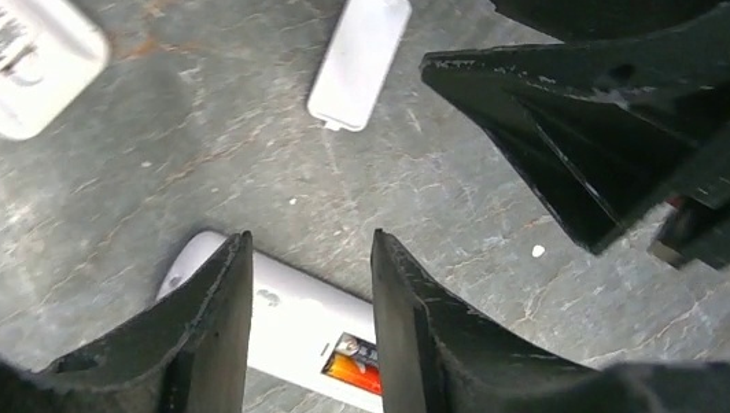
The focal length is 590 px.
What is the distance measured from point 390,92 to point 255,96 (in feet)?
0.197

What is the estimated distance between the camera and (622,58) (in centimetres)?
13.6

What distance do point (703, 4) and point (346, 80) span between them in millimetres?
130

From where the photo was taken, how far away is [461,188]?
0.939 feet

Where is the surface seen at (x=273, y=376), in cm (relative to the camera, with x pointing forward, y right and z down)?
(27.2, -4.2, 7.7)

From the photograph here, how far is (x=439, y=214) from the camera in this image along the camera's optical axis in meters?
0.285

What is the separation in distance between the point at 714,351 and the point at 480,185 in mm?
217

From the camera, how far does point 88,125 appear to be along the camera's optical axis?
0.214 m

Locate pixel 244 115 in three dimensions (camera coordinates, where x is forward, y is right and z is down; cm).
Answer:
(23.6, -4.9, -3.7)

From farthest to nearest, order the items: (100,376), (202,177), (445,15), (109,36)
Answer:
1. (445,15)
2. (202,177)
3. (109,36)
4. (100,376)

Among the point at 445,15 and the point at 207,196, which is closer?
the point at 207,196

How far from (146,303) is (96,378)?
0.186 meters

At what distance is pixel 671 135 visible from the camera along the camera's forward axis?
0.143m

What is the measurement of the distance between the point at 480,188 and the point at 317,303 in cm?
9.9

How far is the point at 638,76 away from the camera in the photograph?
12.9cm

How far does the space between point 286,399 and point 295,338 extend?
0.047m

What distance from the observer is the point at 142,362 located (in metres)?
0.073

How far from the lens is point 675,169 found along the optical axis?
0.138 m

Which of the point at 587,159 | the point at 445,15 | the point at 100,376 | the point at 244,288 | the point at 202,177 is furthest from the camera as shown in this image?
the point at 445,15

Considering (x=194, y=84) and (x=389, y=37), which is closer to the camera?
(x=194, y=84)

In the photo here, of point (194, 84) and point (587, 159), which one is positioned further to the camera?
point (194, 84)

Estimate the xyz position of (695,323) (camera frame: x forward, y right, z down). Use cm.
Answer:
(37.8, 20.0, 7.0)

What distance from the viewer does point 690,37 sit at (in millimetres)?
121
